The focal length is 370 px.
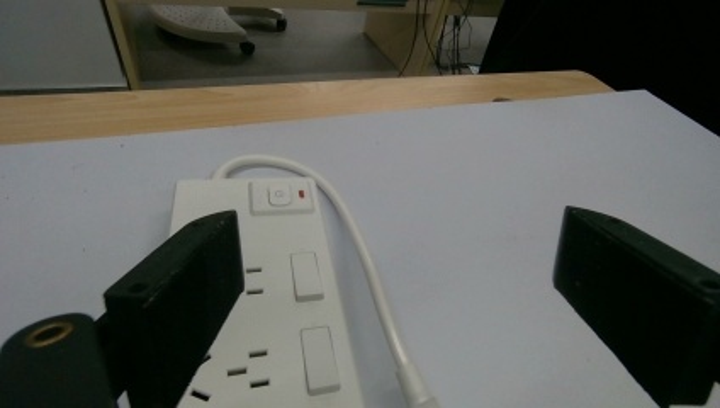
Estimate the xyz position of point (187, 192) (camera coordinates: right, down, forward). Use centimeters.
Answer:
(-10.2, -0.7, 21.8)

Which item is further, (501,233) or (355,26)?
(355,26)

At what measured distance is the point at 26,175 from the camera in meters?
0.234

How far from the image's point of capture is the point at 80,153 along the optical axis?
0.835 feet

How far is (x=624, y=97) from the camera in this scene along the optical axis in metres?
0.518

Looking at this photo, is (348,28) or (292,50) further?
(348,28)

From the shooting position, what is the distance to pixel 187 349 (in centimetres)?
7.3

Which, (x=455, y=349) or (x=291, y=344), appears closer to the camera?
(x=291, y=344)

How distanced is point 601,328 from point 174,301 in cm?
9.0

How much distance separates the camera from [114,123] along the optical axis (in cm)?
31.3

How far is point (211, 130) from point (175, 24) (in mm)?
1465

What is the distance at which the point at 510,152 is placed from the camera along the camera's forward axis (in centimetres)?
36.3

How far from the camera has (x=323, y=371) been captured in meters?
0.162

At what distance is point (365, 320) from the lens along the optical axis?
0.213 m

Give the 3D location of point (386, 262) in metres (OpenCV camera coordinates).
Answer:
(0.017, 0.038, 0.242)

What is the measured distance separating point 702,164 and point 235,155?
1.675ft
